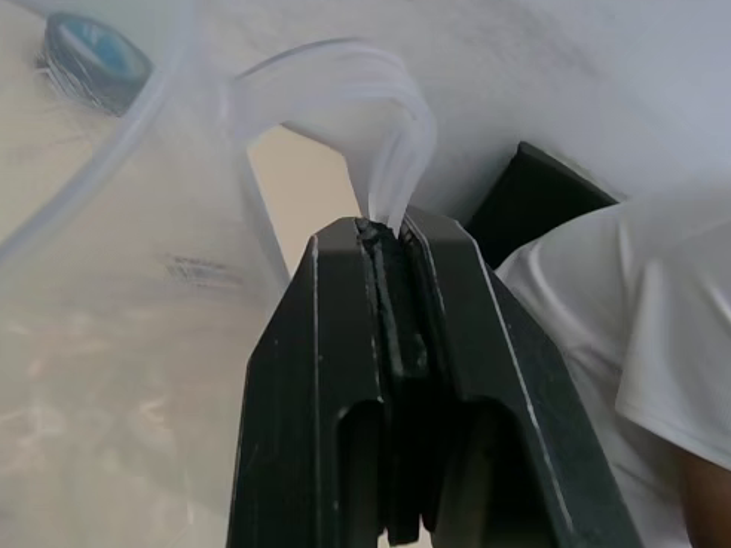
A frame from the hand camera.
Tell me whether the spot at (340,227) is closer to the camera than the spot at (624,382).
Yes
Depth reading at the spot at (617,354)? (Unit: meters) Number only.
0.574
I want to know how far the spot at (690,233) is from the camera. (Unit: meters) Number only.
0.519
Tell me whether the spot at (551,174) is closer to the camera than the spot at (410,339).
No
